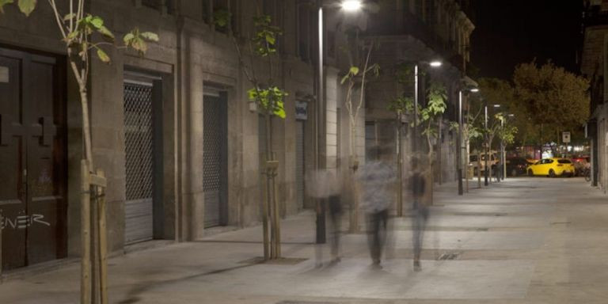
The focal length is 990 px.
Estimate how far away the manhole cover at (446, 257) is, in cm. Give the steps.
Edges: (438, 257), (458, 255)
True span ~ 34.8 cm
Span in pixels = sqrt((458 - 438)**2 + (257 - 255)**2) = 20 px
Depth = focal length * true span / span in pixels = 990 * 34.8 / 20 = 1722.6 cm
